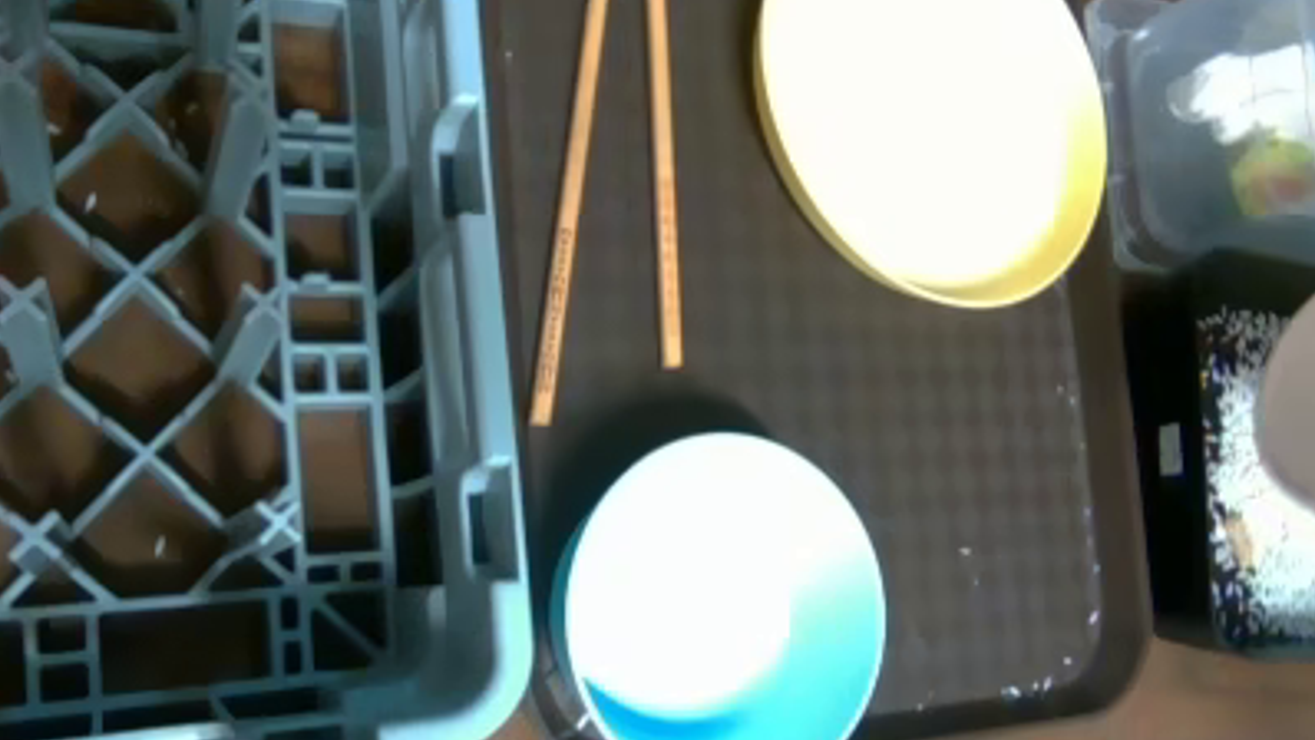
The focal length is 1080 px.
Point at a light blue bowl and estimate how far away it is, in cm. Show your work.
Position in the image: (721, 596)
Endpoints: (585, 701), (863, 534)
Span in the image = sqrt((863 - 585)^2 + (701 - 534)^2) = 324 px
Actual span: about 11.2 cm
Depth = focal length * actual span / span in the image = 1080 * 11.2 / 324 = 37.3 cm
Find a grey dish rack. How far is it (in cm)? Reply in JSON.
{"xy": [229, 612], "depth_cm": 32.7}
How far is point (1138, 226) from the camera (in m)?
0.512
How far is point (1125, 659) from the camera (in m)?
0.474
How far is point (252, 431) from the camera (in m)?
0.336
